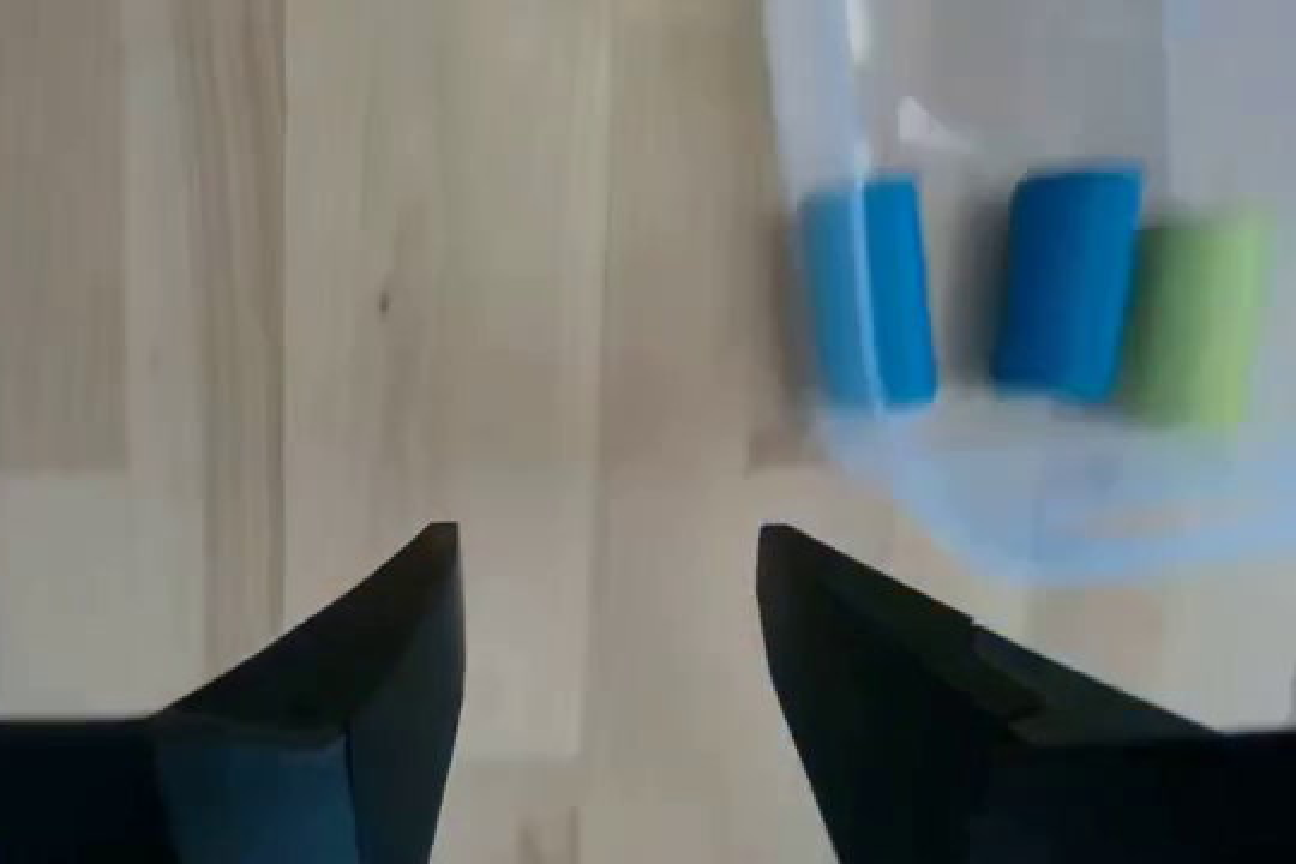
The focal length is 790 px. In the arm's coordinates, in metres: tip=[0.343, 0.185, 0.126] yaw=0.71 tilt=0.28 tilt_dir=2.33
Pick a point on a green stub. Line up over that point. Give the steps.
Green stub: at (1196, 322)
Where the gripper would land: (594, 457)
Error right in the picture ≈ 0.166 m
Error up in the picture ≈ 0.041 m
Picture right, in the arm's axes = (cos(yaw), sin(yaw)) = (cos(0.71), sin(0.71)) = (0.758, 0.652)
Picture up, in the arm's axes = (-sin(yaw), cos(yaw)) = (-0.652, 0.758)
Move = error right × picture right + error up × picture up = 0.166 × (0.758, 0.652) + 0.041 × (-0.652, 0.758) = (0.099, 0.139) m
Target = tip + move = (0.343, 0.185) + (0.099, 0.139) = (0.442, 0.324) m
Distance to move = √(0.099² + 0.139²) = 0.171 m
Already lined up (within 0.02 m)? 0.171 ≥ 0.02, so no
